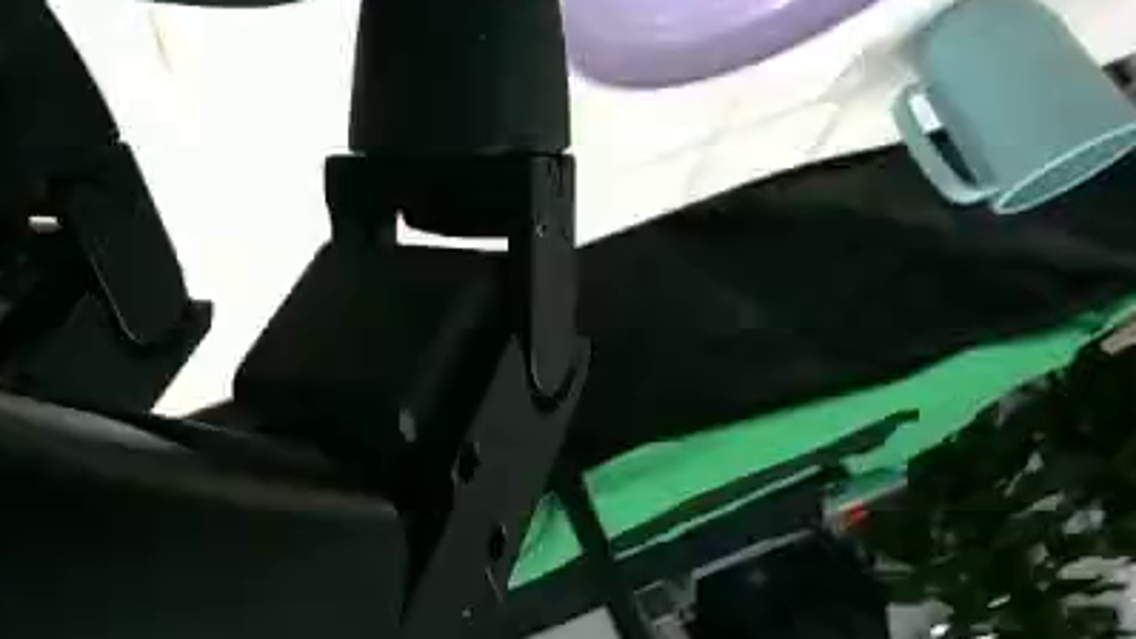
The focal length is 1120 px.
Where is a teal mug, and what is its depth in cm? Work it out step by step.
Location: (1034, 115)
Edge pixels: (920, 168), (1080, 48)
Span in pixels = sqrt((1080 - 920)^2 + (168 - 48)^2) = 200 px
Real span ≈ 9.2 cm
Distance from the camera = focal length * real span / span in pixels = 1120 * 9.2 / 200 = 51.5 cm
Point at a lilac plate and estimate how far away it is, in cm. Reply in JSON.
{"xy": [666, 9], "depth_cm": 42.1}
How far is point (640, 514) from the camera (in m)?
1.003
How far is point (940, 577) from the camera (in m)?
3.555
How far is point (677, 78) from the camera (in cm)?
44.0
